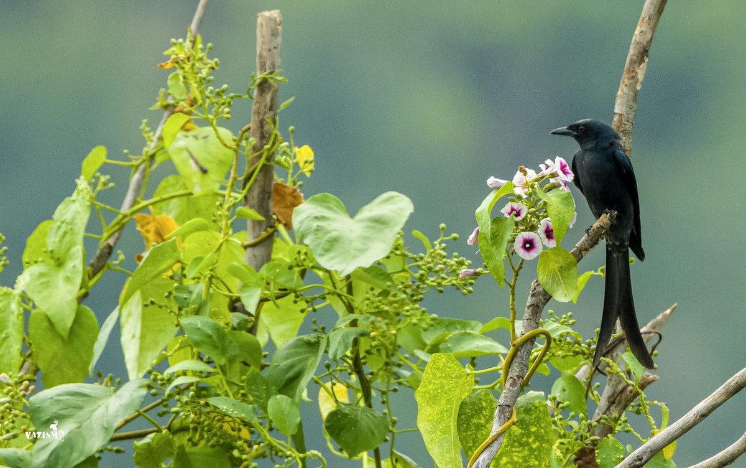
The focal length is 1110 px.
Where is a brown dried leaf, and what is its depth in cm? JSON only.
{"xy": [286, 202], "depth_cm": 118.6}
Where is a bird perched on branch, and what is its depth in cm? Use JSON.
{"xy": [623, 228], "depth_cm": 119.0}
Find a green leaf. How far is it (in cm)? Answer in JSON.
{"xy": [350, 232], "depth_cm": 103.6}
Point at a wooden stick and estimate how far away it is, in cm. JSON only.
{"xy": [264, 137], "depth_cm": 118.8}
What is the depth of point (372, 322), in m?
1.07
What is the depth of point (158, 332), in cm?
116.6
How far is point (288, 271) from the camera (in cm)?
106.8
